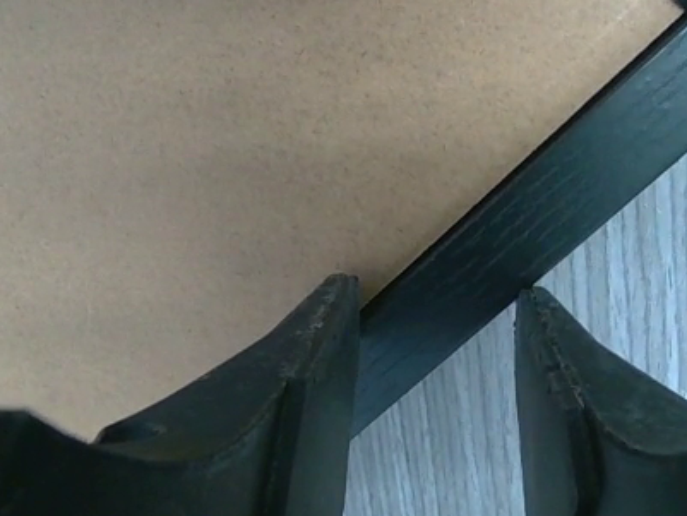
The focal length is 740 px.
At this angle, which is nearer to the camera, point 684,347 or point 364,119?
point 364,119

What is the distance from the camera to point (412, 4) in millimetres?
128

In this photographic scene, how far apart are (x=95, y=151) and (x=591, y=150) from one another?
96 mm

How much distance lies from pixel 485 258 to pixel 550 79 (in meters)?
0.037

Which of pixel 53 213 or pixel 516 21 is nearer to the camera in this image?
pixel 516 21

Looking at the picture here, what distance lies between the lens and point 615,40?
123 millimetres

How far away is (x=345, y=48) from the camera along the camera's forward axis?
134 mm

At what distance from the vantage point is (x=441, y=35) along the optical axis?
12.9 centimetres

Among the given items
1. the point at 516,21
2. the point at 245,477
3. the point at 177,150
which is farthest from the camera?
the point at 177,150

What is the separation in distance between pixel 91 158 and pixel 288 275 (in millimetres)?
45

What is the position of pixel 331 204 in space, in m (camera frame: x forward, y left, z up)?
(0.147, 0.002, 0.011)

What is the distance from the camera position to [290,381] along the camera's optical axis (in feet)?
0.303

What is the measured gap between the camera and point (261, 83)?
5.48 inches

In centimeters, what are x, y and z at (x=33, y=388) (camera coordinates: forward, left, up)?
(17.9, 6.8, -2.9)

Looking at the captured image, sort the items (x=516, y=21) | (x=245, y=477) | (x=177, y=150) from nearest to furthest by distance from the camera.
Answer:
1. (x=245, y=477)
2. (x=516, y=21)
3. (x=177, y=150)

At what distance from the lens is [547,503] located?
7.9 centimetres

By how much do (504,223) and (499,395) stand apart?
5.7cm

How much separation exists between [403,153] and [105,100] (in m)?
0.058

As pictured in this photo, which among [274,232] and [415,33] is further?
[274,232]

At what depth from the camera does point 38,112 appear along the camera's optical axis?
0.150 meters

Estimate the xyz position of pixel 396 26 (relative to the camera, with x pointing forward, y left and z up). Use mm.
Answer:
(130, -10, 41)

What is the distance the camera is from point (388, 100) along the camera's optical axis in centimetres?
13.6
